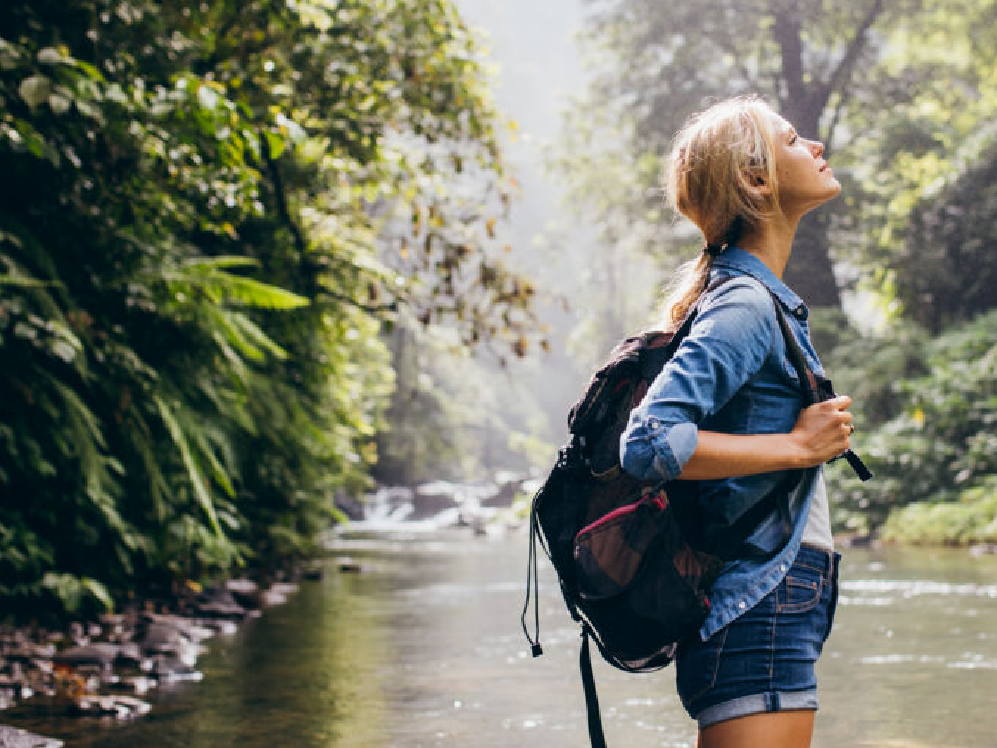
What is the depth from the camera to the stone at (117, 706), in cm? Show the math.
Opposite edges: (73, 704), (151, 709)
Real span across the line of sight ≈ 28.3 cm
Span in pixels = √((151 − 73)² + (709 − 704)²) = 78 px
Focal length ≈ 1130 px
Depth = focal length × real span / span in pixels = 1130 × 28.3 / 78 = 410.0 cm
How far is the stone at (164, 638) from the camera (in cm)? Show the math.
Opposite edges: (140, 640), (189, 642)
Real span across the line of sight ≈ 25.1 cm
Span in pixels = √((189 − 140)² + (642 − 640)²) = 49 px
Depth = focal length × real span / span in pixels = 1130 × 25.1 / 49 = 578.8 cm
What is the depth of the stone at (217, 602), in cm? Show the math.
Opposite edges: (192, 609), (247, 611)
Real span across the line of sight ≈ 34.6 cm
Span in pixels = √((247 − 192)² + (611 − 609)²) = 55 px
Depth = focal length × real span / span in pixels = 1130 × 34.6 / 55 = 710.9 cm
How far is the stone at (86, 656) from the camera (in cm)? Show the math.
Opposite edges: (55, 654), (119, 653)
Real span across the line of sight ≈ 28.0 cm
Span in pixels = √((119 − 55)² + (654 − 653)²) = 64 px
Depth = focal length × real span / span in pixels = 1130 × 28.0 / 64 = 494.4 cm
